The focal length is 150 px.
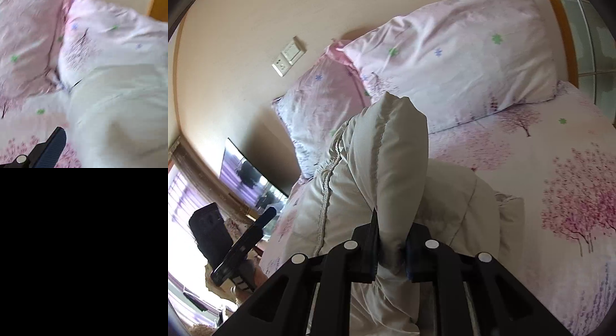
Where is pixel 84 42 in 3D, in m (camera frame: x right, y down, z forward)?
(-0.004, -0.132, 0.461)

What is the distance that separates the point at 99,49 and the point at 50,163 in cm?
41.3

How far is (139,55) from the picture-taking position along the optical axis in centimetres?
47.8

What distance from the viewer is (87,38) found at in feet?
1.51

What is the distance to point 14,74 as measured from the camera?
397 mm

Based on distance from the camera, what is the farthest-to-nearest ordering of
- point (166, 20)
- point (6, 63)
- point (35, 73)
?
point (166, 20), point (35, 73), point (6, 63)

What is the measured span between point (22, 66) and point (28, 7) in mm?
178

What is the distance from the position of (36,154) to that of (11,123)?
1.001ft

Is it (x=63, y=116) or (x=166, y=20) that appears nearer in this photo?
(x=63, y=116)

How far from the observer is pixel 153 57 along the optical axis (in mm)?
485

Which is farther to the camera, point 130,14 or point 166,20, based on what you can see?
point 166,20

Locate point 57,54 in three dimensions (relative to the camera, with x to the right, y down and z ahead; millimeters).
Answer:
(-93, -101, 492)

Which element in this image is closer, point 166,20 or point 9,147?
point 9,147

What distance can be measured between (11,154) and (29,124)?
101 mm

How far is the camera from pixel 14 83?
0.40 meters

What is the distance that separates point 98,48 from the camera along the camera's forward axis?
1.519 ft

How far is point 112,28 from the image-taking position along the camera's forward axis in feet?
1.46

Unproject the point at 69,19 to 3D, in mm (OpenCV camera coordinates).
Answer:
(-58, -217, 462)

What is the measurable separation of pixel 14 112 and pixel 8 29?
0.24m

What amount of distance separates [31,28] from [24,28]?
2.3 centimetres

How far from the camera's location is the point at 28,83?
435mm

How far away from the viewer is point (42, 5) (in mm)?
401

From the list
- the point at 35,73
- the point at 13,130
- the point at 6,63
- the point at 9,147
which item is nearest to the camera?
the point at 9,147
